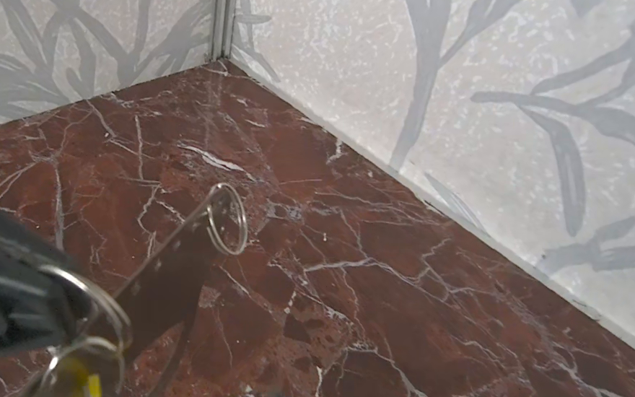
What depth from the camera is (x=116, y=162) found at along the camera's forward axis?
1.974ft

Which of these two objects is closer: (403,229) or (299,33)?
(403,229)

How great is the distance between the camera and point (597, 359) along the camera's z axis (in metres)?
0.567

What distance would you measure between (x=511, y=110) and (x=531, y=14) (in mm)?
101

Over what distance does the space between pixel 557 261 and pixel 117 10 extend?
2.211 feet

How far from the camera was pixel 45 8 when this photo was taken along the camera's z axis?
625 millimetres

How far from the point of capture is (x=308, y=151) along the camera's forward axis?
2.330 ft

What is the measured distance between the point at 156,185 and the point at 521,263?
17.48 inches

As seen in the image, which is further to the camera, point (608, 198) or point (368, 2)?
point (368, 2)

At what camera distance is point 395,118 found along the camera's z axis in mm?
727

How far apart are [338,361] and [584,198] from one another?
317mm

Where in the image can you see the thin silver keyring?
(107, 310)

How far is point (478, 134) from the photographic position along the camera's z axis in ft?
2.155

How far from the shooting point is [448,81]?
2.153 ft

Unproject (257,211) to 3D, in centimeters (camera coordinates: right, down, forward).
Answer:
(-7.8, 1.4, 60.0)

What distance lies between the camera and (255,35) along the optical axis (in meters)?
0.853

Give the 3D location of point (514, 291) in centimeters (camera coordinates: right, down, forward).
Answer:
(19.6, 8.6, 60.7)

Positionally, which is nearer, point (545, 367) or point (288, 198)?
point (545, 367)
